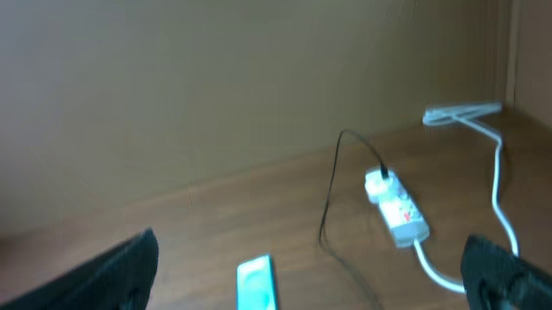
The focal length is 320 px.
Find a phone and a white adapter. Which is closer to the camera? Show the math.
Phone: pixel (257, 294), depth: about 56.2 cm
White adapter: pixel (387, 194), depth: about 63.9 cm
Depths: 56.2 < 63.9
Answer: phone
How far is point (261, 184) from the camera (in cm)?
85.7
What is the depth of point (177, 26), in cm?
73.2
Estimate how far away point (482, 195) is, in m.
0.626
